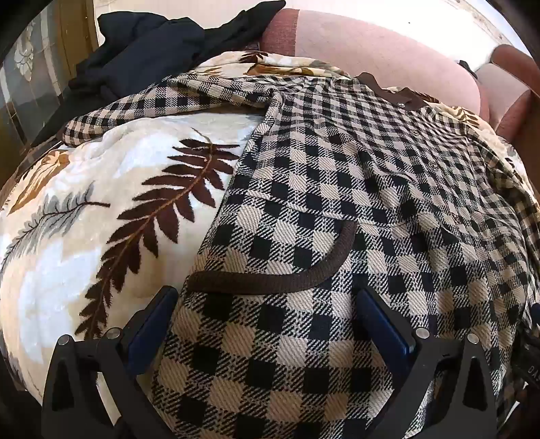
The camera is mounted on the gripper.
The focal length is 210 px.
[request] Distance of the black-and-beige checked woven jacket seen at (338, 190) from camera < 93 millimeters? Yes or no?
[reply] No
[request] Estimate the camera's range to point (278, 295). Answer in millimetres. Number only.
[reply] 98
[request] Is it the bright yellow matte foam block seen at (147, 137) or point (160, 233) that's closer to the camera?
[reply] No bright yellow matte foam block visible
